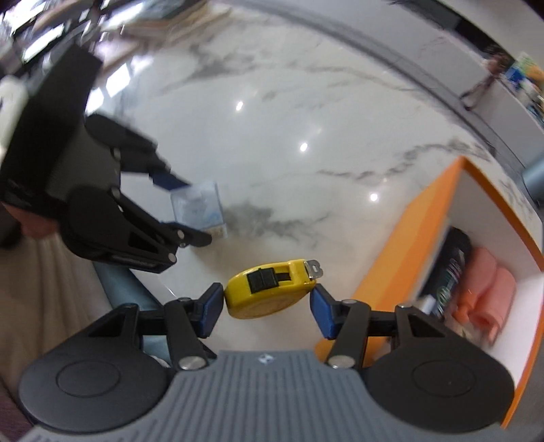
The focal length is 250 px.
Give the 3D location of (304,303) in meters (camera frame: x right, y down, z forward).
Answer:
(0.040, 0.081, 0.264)

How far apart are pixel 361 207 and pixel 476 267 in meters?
0.19

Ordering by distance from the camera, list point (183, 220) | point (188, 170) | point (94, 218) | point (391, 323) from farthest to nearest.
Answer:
point (188, 170), point (183, 220), point (94, 218), point (391, 323)

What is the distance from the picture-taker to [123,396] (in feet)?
0.13

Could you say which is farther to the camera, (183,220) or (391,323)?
(183,220)

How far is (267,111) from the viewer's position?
0.35 m

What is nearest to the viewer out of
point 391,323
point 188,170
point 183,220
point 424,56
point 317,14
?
point 391,323

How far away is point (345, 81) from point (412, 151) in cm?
18.3

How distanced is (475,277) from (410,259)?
0.586 ft

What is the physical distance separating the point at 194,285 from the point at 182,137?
0.21 m

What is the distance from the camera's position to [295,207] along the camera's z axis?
302mm

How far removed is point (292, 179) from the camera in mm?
316

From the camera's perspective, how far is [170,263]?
171 mm

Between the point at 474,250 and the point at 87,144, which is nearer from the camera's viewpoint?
the point at 87,144

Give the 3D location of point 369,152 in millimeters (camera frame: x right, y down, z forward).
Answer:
(150, -113, 342)

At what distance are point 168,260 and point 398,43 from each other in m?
1.78

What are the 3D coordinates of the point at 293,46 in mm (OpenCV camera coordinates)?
(55, -392, 436)

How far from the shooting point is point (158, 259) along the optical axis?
0.16 m

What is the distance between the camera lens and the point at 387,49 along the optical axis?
1.21 meters

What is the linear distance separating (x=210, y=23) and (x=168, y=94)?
0.936 feet

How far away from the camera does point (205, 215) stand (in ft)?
0.76

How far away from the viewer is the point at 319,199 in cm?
30.8
